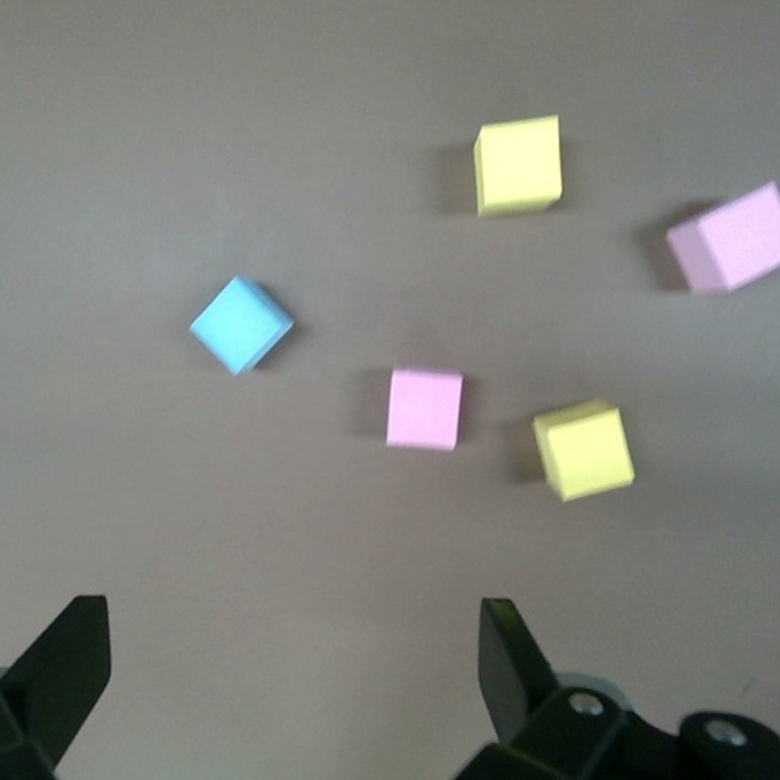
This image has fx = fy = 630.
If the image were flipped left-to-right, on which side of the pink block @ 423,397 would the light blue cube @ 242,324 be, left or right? right
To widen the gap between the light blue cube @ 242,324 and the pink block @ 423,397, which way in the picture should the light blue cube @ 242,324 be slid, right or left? left
